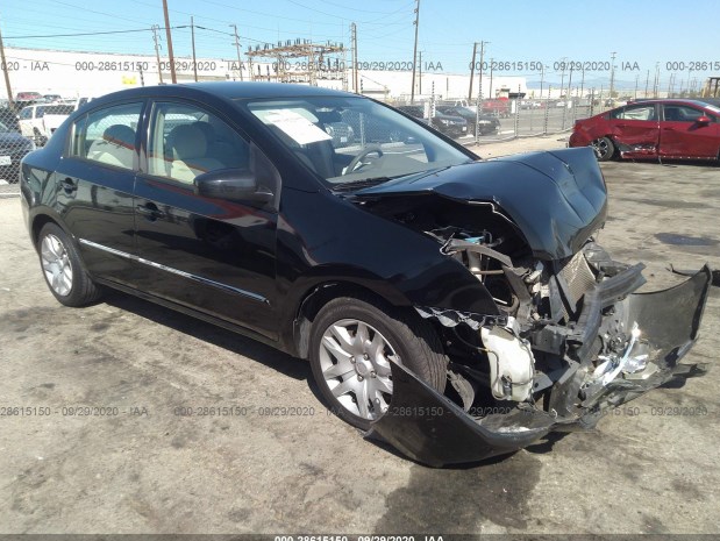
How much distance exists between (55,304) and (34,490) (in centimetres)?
276

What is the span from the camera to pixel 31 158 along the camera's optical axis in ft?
15.7

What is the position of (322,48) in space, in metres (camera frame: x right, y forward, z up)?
(-2.79, 42.72, 16.65)

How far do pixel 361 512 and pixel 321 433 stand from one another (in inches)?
24.6

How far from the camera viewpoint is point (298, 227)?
2.94m

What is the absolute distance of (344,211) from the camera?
2813 millimetres

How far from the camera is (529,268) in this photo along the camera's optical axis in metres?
2.76

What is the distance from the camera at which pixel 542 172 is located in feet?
9.90

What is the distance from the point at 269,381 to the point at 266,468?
869 mm

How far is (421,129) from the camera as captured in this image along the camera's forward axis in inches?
163

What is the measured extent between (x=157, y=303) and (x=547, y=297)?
2.62 m

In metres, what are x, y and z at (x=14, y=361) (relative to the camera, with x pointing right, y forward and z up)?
(-2.36, 3.91, -0.62)

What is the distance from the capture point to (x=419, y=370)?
8.67ft

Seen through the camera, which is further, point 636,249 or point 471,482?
point 636,249

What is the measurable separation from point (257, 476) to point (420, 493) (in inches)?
30.0

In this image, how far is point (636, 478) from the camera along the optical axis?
2606 millimetres

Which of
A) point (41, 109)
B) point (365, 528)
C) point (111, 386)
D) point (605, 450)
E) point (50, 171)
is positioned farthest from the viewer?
point (41, 109)

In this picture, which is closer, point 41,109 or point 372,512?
point 372,512

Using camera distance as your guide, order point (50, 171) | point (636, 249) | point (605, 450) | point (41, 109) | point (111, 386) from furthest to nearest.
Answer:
point (41, 109) > point (636, 249) > point (50, 171) > point (111, 386) > point (605, 450)

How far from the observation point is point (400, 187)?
276cm

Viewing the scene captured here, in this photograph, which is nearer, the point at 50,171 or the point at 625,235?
the point at 50,171

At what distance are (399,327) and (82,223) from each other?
2.85 m

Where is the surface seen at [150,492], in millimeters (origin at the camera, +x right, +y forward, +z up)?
(-947, 2586, -1005)
